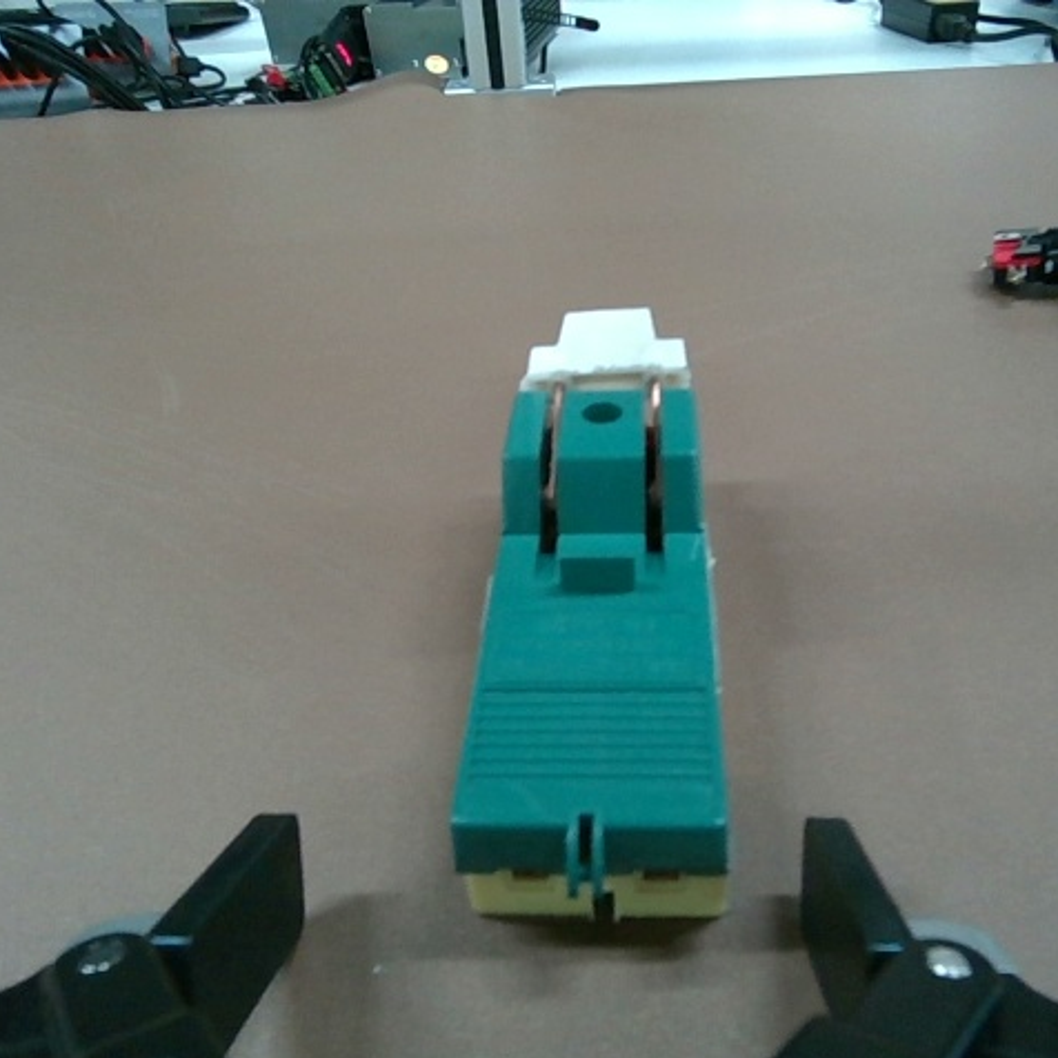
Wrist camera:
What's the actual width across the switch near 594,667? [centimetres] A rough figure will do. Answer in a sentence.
The switch near 594,667 is roughly 4 centimetres across.
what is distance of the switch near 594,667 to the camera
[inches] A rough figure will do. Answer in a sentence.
The estimated depth of the switch near 594,667 from the camera is 6 inches.
